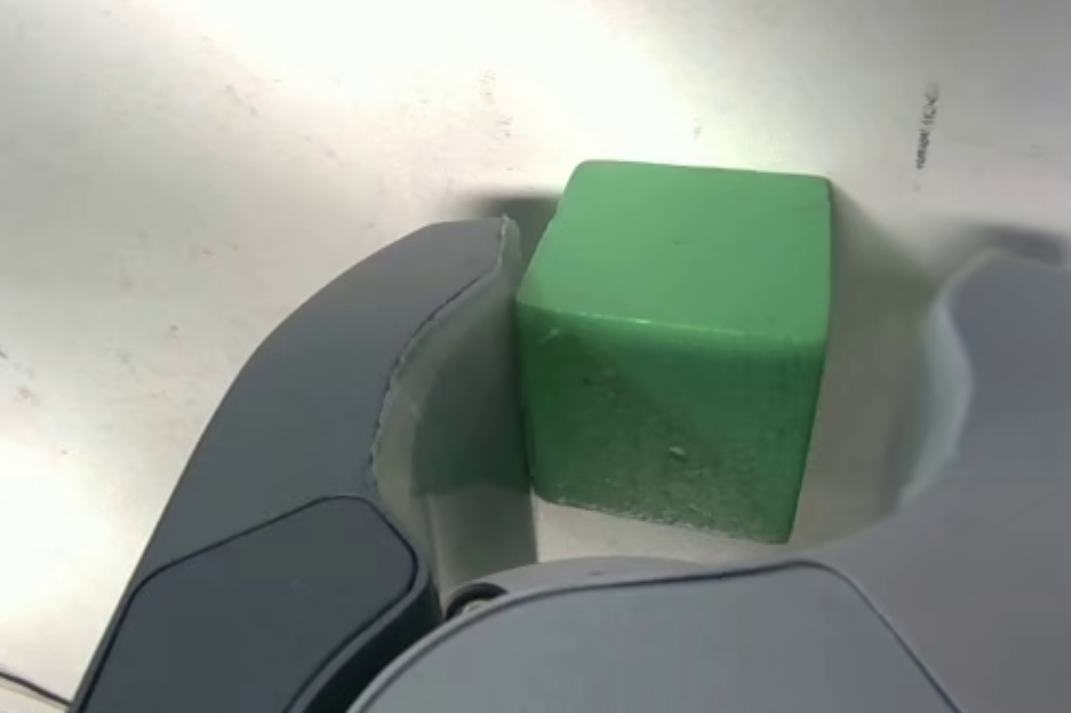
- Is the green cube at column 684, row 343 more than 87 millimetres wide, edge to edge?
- nope
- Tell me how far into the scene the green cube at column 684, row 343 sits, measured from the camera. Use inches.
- 4.1 inches
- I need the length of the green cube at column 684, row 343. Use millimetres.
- 54 millimetres
